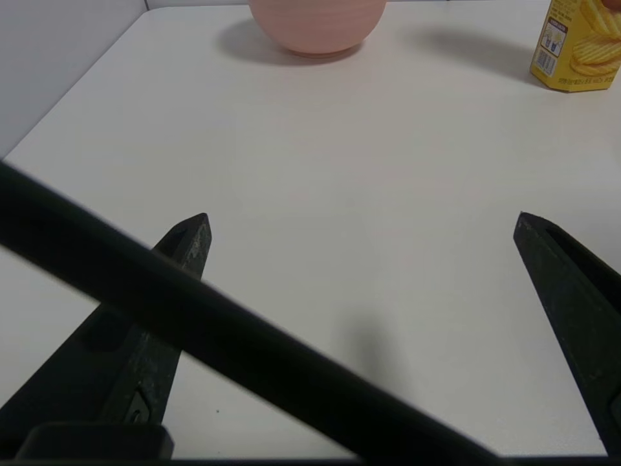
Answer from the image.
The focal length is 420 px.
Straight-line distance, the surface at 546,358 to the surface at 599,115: 24 cm.
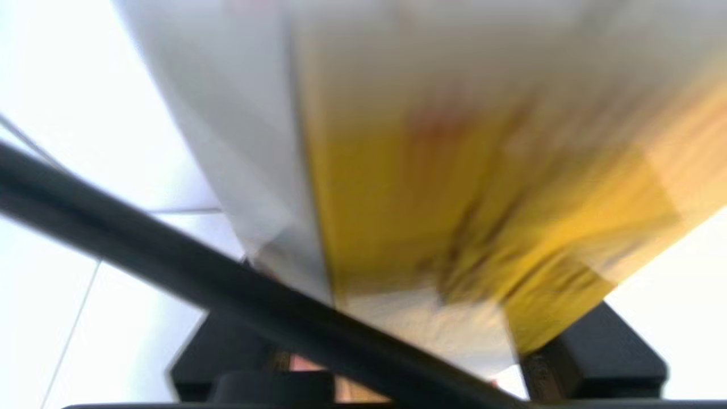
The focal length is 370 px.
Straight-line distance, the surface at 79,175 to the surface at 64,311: 12 cm.
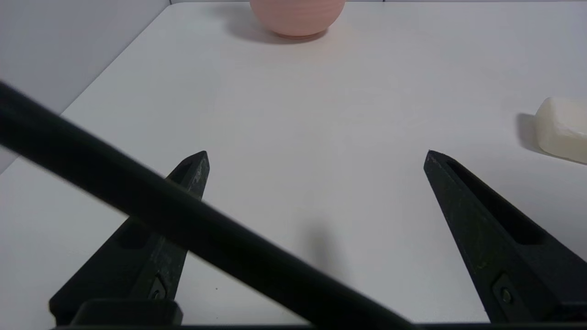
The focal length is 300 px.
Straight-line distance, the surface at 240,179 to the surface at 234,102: 11 cm.
